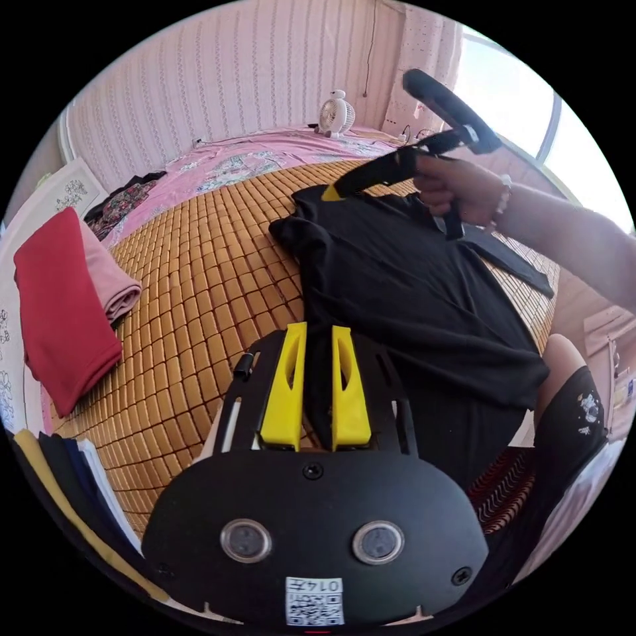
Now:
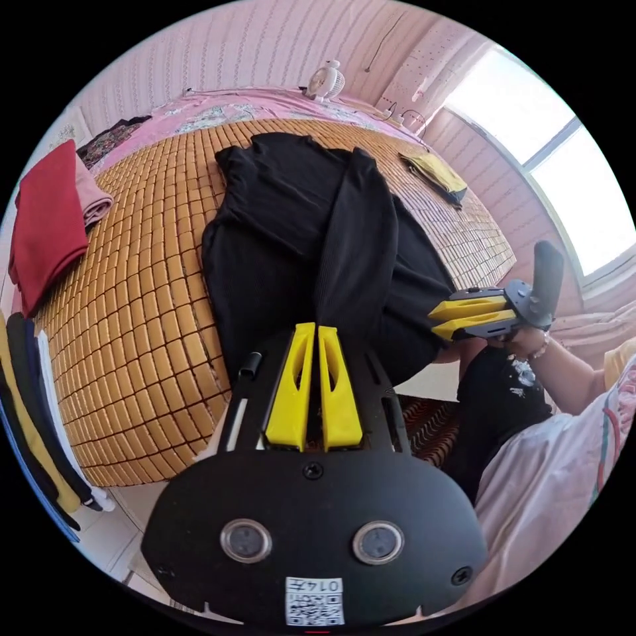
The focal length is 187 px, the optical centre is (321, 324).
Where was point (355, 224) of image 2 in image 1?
[446, 302]
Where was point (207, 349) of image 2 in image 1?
hidden
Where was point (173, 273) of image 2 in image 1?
hidden
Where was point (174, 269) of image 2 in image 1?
hidden
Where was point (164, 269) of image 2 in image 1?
hidden
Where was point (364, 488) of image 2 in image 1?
on the gripper
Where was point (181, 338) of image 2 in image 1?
hidden
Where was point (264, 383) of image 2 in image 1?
on the gripper
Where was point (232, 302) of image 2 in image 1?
hidden
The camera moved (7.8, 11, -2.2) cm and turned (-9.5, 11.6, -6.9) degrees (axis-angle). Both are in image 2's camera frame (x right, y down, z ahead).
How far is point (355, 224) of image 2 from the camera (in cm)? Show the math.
In image 1: (446, 302)
Lens distortion: too large to triangulate
Estimated depth: about 27.7 cm
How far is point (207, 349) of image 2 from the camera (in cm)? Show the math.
In image 1: hidden, so can't triangulate
Estimated depth: about 18.4 cm
